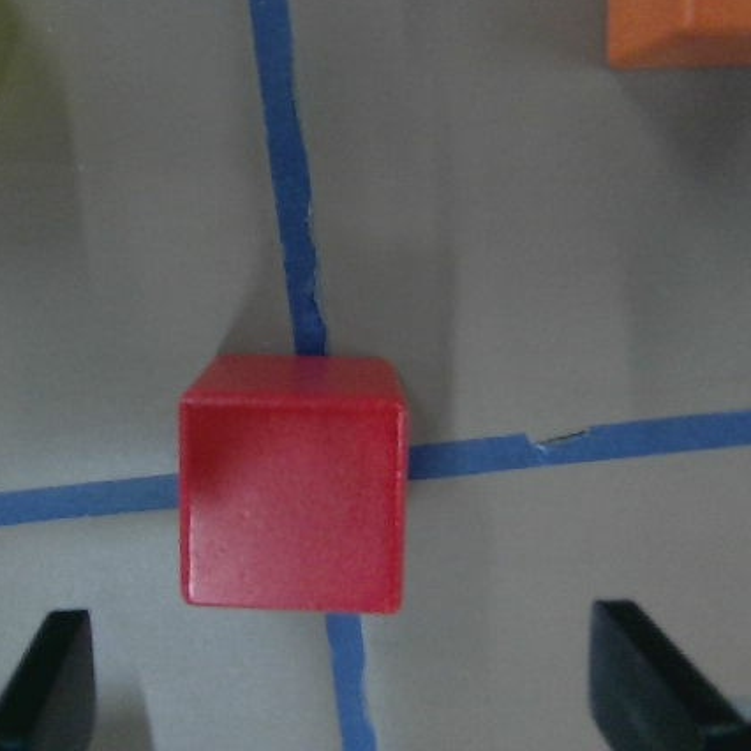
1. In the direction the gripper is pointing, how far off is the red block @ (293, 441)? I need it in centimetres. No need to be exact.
1cm
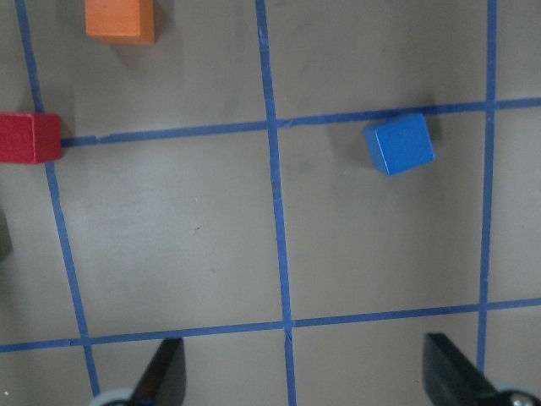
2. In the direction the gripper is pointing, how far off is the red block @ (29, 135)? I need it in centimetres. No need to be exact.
23cm
